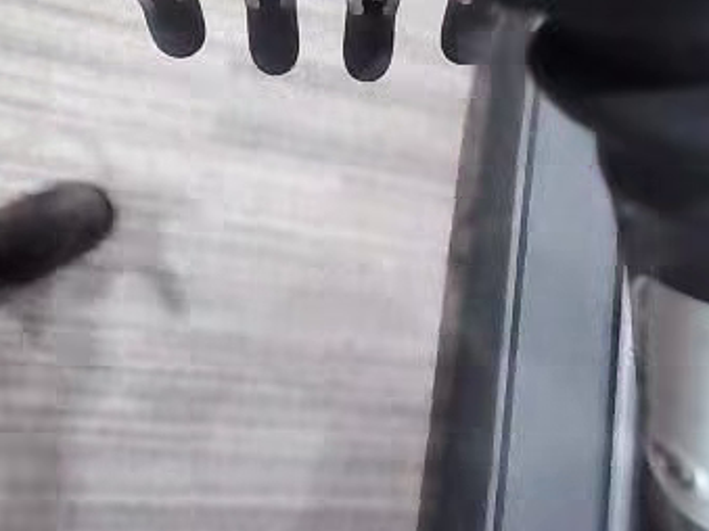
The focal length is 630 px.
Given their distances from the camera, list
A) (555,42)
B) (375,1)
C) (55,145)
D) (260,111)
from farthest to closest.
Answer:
(260,111) > (55,145) > (375,1) > (555,42)

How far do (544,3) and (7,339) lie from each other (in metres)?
0.576

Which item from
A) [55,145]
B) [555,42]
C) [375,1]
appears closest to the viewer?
[555,42]

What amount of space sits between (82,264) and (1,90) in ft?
0.530

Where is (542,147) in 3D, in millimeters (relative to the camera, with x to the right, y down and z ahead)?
(163, -103, 548)

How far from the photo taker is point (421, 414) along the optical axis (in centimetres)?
65.0

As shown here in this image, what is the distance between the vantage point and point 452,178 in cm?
64.9

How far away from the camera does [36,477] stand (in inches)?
21.77

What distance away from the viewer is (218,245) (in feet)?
1.919

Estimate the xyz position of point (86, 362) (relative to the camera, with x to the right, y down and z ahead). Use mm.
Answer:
(-232, 83, 559)

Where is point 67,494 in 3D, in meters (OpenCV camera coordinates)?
(-0.245, 0.194, 0.561)

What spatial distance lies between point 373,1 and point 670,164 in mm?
103

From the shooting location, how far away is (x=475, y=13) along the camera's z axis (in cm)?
14.7

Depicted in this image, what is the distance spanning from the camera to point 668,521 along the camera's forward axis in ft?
0.351

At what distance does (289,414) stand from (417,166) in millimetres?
272

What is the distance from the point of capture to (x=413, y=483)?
652 mm

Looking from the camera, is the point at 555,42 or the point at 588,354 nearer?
the point at 555,42

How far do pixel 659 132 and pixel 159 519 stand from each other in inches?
23.82

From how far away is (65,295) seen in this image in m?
0.551

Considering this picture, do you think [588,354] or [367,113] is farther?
[367,113]

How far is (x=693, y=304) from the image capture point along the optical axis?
7.9 centimetres

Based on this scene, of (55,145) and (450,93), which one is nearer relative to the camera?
(55,145)
